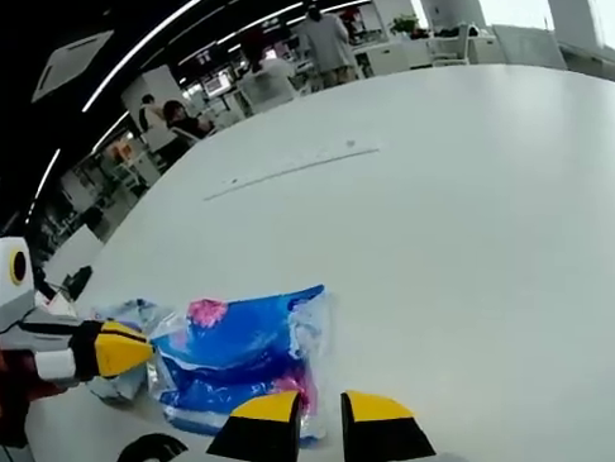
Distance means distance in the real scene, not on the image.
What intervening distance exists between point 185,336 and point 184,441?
8.5 centimetres

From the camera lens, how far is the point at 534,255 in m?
0.139

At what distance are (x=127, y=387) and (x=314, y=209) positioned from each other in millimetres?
256

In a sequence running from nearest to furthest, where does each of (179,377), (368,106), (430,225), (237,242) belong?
(179,377)
(430,225)
(237,242)
(368,106)

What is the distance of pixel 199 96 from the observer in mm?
3170

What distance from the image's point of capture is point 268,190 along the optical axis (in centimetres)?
36.2

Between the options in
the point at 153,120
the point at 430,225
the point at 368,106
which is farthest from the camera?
the point at 153,120

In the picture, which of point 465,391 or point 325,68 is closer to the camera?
point 465,391

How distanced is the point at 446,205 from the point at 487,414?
6.71 inches

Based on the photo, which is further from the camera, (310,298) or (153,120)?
(153,120)

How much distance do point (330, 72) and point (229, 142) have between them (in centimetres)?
207.6

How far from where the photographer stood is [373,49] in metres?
2.331

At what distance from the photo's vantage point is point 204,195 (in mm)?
468

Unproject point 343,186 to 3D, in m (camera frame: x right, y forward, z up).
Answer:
(0.040, 0.295, 0.050)

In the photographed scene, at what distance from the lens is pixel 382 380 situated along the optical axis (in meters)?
0.127

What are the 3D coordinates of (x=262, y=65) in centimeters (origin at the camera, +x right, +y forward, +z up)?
(-42.9, 217.4, 159.7)

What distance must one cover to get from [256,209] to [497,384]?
1.013 ft

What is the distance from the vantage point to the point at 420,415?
10.3cm

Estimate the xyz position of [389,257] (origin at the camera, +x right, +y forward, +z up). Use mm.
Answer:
(61, 193, -19)

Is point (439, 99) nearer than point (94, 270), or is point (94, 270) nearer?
point (439, 99)

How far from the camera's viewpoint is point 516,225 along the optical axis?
0.535 ft

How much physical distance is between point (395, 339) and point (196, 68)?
3.859 meters

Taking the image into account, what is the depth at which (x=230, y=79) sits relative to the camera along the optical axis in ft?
10.115
